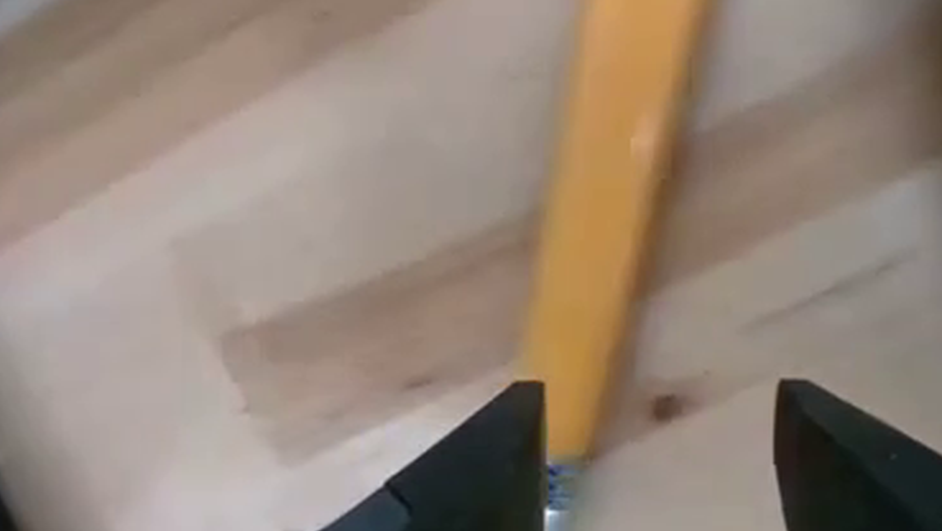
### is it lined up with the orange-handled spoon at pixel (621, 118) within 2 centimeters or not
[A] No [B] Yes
A

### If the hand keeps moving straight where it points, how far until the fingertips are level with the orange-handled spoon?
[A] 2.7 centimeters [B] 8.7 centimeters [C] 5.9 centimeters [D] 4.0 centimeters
A

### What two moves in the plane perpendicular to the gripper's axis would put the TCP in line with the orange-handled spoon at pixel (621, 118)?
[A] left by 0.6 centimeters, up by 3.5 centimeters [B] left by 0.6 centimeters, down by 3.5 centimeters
A

